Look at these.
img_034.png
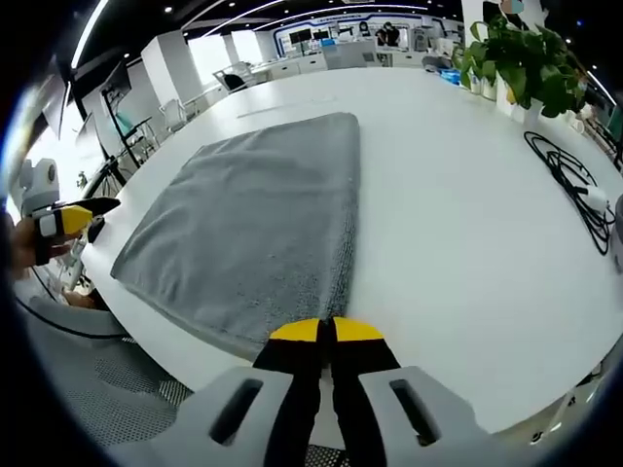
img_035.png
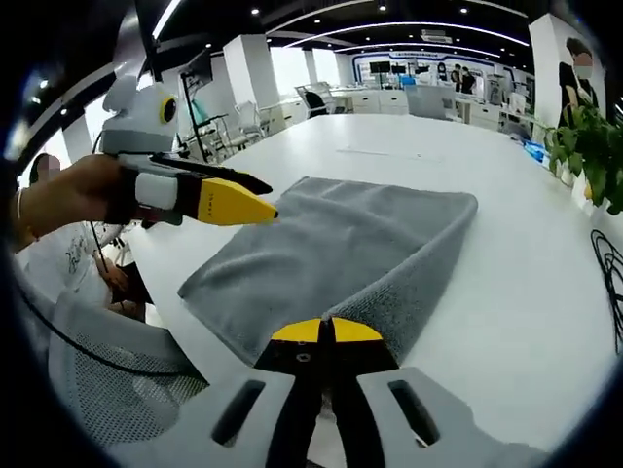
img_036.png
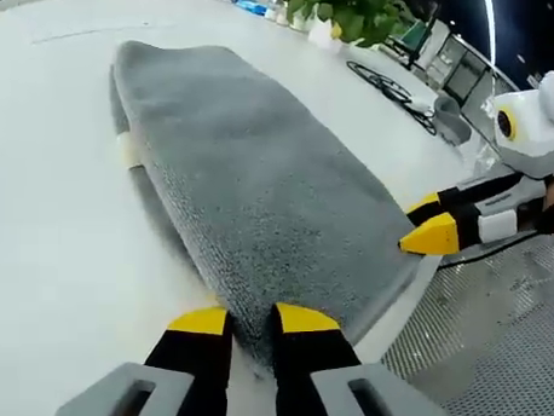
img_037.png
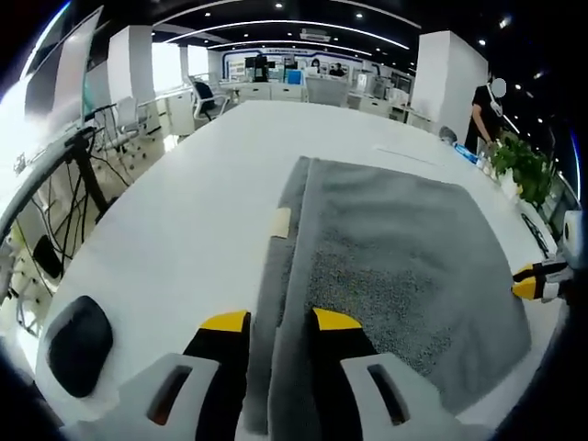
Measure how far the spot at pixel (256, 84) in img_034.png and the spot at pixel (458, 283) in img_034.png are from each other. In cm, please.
351.5 cm.

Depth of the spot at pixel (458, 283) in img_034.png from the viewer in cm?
12.8 cm.

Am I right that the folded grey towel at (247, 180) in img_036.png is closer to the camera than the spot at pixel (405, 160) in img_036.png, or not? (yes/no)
Yes.

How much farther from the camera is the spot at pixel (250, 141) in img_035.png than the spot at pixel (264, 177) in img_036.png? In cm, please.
284.3 cm.

